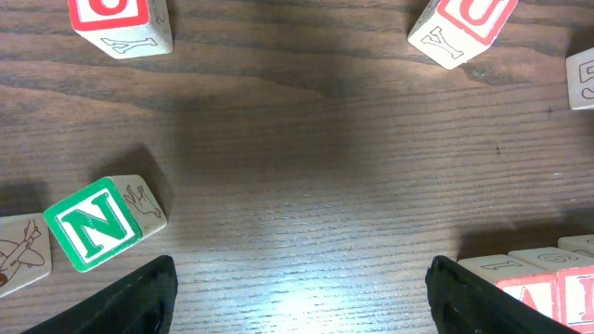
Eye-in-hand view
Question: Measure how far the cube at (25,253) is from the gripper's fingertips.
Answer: 12 centimeters

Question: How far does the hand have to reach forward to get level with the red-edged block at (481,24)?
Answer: 8 centimeters

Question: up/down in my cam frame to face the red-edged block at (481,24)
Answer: up

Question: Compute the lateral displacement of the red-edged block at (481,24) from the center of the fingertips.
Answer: right 8 centimeters

